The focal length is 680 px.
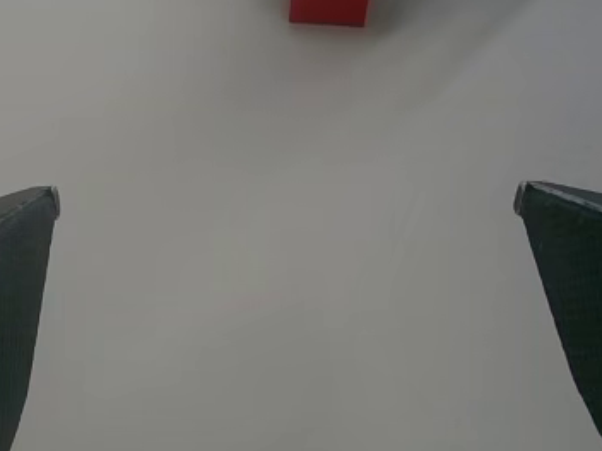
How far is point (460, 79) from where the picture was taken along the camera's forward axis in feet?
0.85

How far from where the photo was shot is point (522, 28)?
0.28 meters

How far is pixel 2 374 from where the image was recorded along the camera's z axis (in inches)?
2.95

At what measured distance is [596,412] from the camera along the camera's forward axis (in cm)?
9.0

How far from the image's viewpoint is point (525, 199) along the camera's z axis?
10.6 centimetres

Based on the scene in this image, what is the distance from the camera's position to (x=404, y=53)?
0.27 metres

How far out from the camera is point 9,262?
3.08 inches

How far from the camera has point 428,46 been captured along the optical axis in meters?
0.27
